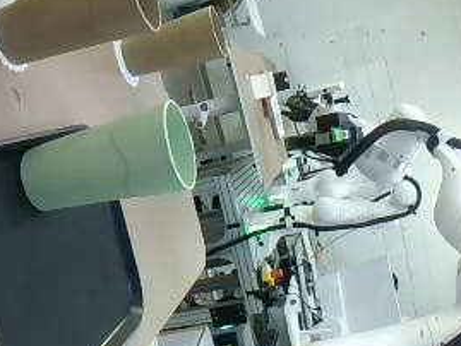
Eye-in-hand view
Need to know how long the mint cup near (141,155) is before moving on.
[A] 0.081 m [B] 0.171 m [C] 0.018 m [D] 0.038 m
B

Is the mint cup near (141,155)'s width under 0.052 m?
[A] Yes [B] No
B

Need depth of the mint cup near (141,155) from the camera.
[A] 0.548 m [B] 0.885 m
A

